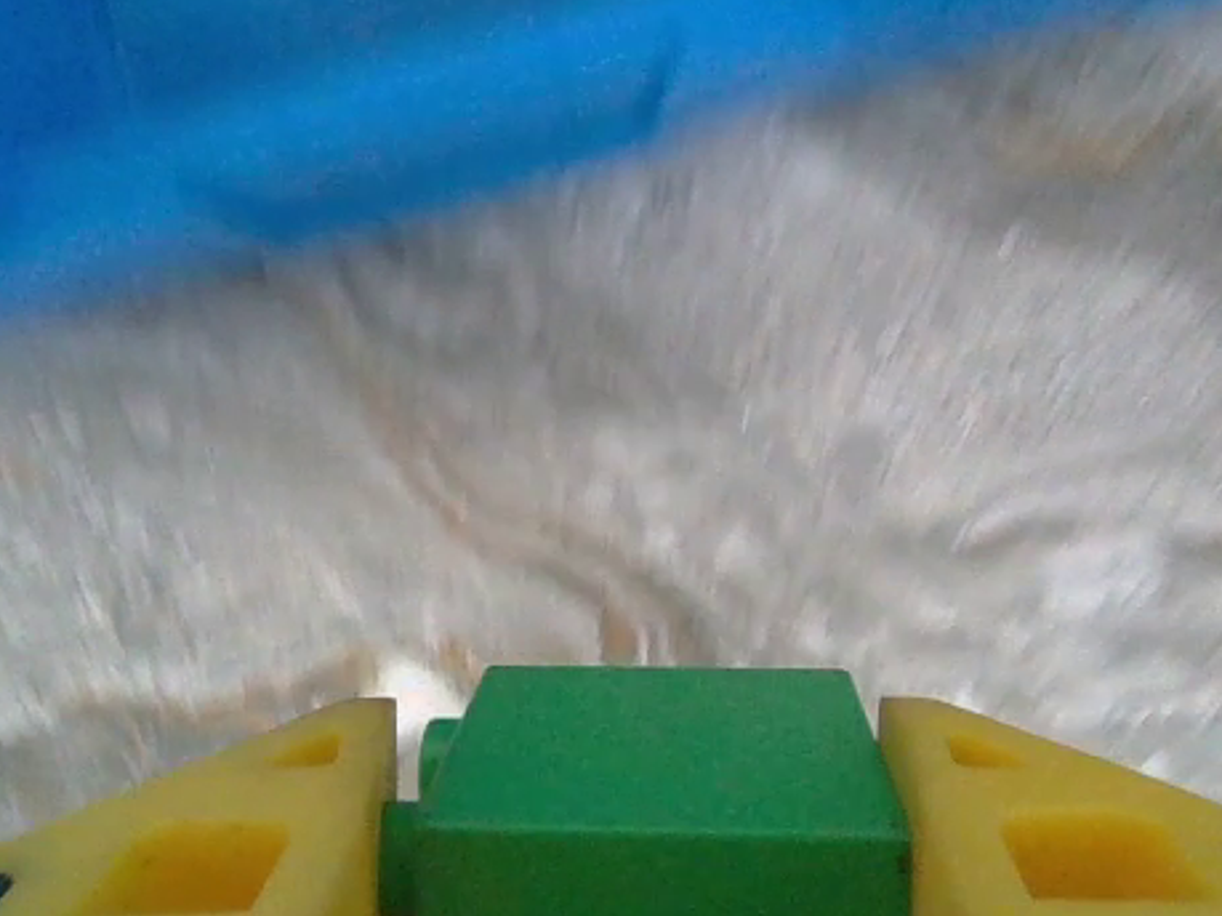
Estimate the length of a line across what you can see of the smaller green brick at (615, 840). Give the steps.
True size: about 3.4 cm
Edge pixels: (387, 840), (909, 840)
Size in pixels = 909 - 387 = 522 px
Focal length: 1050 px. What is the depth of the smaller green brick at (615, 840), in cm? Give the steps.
Distance from the camera = focal length * true size / size in pixels = 1050 * 3.4 / 522 = 6.8 cm
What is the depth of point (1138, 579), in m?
0.20
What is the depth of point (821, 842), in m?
0.07
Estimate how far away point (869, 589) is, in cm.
19.7
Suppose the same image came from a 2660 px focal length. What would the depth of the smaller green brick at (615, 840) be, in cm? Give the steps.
Distance from the camera = focal length * true size / size in pixels = 2660 * 3.4 / 522 = 17.3 cm
